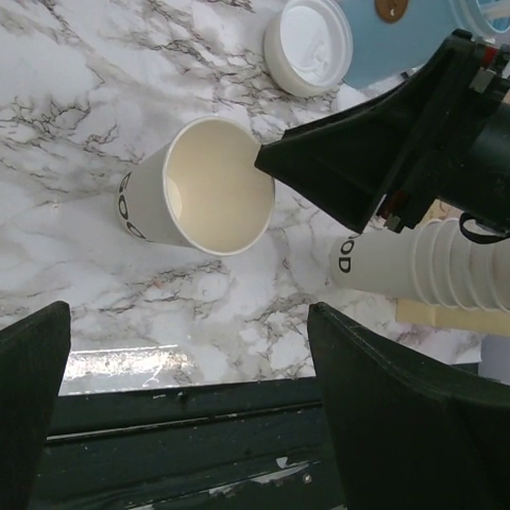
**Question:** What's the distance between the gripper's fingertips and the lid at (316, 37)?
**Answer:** around 39.1 cm

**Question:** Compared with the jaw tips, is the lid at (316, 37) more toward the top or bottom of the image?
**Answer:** top

